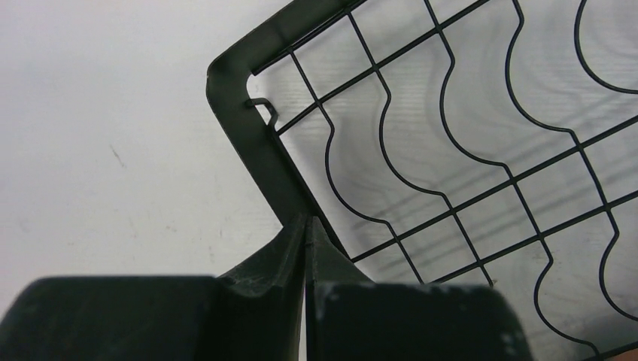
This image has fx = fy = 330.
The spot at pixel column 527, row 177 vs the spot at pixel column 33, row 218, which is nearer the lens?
The spot at pixel column 527, row 177
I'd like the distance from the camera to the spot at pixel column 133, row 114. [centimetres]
21.7 cm
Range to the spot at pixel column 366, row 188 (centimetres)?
21.0 cm
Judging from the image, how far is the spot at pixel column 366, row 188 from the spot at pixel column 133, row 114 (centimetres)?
16.3 cm
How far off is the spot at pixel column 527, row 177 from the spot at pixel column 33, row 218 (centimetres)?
35.4 cm
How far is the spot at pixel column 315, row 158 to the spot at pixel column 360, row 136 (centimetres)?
3.1 cm
